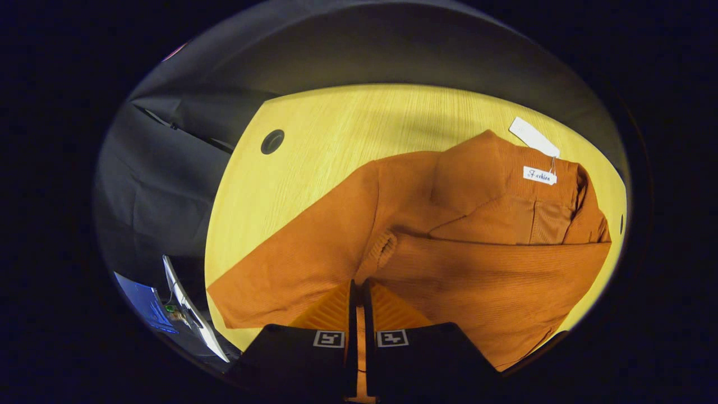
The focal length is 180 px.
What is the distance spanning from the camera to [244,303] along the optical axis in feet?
0.706

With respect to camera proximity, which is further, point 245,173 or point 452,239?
point 245,173

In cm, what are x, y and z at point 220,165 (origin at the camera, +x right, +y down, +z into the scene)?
(-46.8, -15.5, 45.4)

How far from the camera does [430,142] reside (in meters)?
0.186

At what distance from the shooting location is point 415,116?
0.199 m

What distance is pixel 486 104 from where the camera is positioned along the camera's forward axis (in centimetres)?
16.7

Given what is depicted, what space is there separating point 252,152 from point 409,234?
32.4cm

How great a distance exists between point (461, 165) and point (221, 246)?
0.415m

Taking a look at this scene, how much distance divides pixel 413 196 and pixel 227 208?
33.5cm

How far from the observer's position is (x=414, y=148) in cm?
19.0

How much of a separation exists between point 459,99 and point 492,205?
178mm

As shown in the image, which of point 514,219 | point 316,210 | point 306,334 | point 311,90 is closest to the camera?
point 306,334

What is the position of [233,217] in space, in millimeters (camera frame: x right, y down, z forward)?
(-234, 23, 273)

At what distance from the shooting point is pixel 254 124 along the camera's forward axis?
0.315m

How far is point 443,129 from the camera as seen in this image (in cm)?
18.4

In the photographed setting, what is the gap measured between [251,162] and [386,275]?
1.014ft

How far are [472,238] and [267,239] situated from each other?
24.0 cm

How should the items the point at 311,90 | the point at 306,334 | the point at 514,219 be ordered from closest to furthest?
the point at 306,334
the point at 514,219
the point at 311,90

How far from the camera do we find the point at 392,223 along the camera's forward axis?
166mm

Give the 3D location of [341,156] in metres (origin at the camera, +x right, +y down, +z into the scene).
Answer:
(-0.023, -0.071, 0.218)

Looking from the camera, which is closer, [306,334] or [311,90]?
[306,334]

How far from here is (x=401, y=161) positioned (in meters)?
0.177
